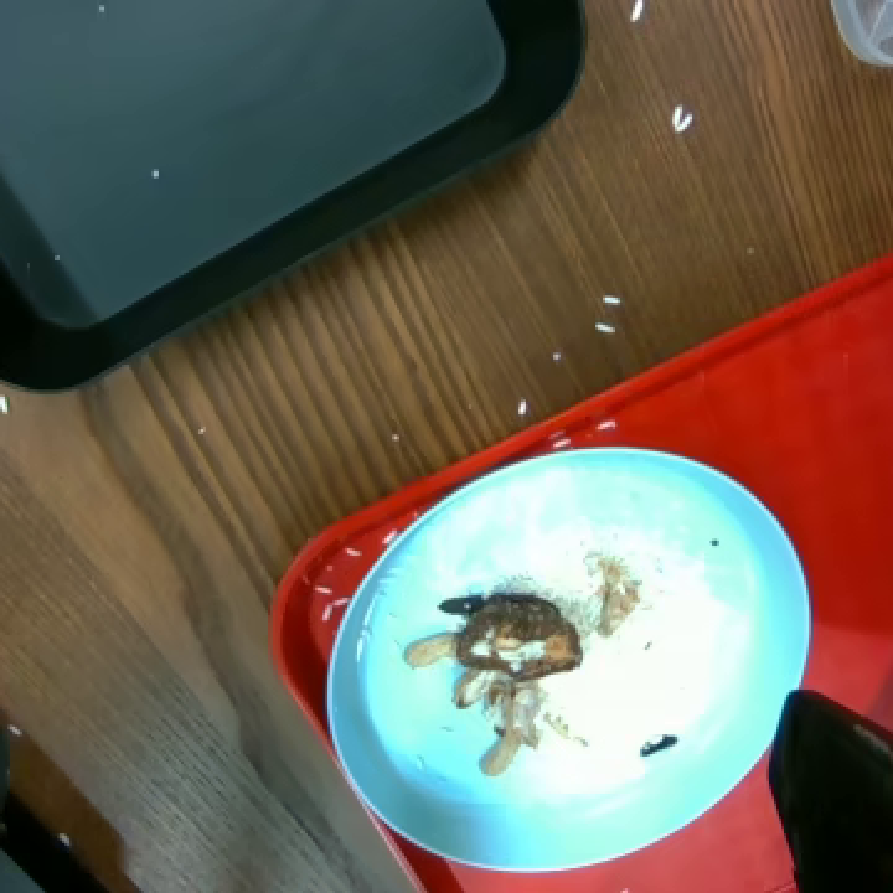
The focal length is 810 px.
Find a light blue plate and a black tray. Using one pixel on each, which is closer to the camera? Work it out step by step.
Light blue plate: at (566, 814), depth ≈ 33.6 cm
Black tray: at (48, 313), depth ≈ 25.1 cm
Comparison: 25.1 < 33.6
Closer: black tray
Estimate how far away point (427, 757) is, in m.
0.32
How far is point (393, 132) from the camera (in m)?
0.25
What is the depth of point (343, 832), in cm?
34.1
